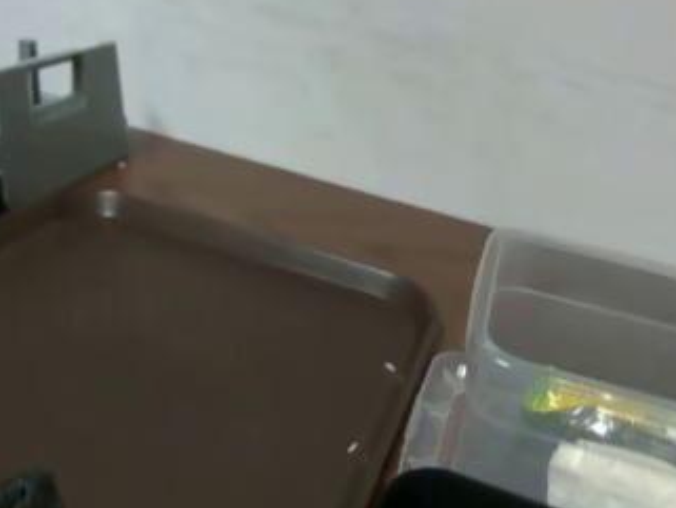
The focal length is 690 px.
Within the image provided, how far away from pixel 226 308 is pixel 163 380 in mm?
77

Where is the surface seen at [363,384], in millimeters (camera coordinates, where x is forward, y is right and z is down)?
(390, 15, 75)

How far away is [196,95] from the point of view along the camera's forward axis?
66.6cm

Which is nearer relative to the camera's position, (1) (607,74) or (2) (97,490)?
(2) (97,490)

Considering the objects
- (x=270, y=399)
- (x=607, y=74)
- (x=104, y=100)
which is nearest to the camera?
(x=270, y=399)

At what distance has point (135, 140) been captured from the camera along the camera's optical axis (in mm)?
676

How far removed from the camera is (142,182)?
590 mm

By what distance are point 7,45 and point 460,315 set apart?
1.780 feet

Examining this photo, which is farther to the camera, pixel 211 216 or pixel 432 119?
pixel 432 119

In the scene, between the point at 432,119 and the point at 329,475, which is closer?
the point at 329,475

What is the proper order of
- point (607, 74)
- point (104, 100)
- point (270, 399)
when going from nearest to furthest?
point (270, 399) < point (607, 74) < point (104, 100)

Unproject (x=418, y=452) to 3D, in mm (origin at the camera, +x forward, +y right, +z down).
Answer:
(344, 41, 101)

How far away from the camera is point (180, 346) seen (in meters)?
0.397

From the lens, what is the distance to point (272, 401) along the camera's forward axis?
36.7 cm

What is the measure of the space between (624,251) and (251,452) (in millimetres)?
397

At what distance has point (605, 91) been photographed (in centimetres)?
53.9

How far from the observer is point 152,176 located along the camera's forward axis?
60.7 cm

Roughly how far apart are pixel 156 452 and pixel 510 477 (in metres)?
0.174

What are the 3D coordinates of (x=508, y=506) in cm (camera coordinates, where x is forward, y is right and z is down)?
(27.6, 7.1, 10.5)

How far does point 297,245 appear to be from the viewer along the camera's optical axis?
0.497 meters

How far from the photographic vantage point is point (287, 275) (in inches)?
18.98

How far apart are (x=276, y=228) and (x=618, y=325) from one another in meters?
0.282

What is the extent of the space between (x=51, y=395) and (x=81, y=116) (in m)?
0.289
